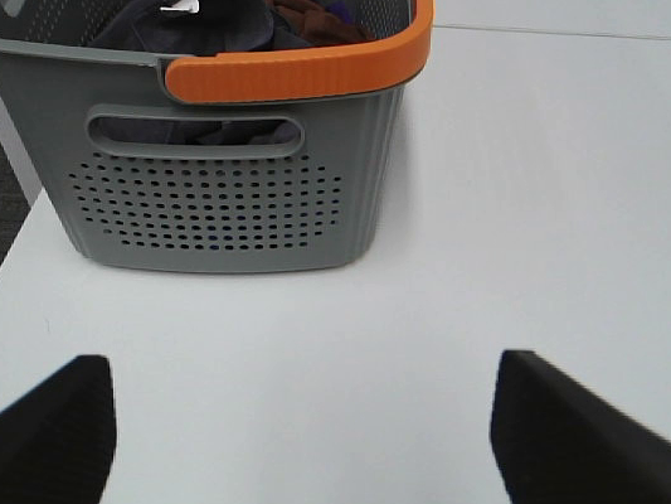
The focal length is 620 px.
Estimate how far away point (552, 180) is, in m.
0.534
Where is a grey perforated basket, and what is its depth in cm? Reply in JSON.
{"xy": [292, 204], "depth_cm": 39.7}
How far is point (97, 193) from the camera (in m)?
0.394
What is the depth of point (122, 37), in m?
0.529
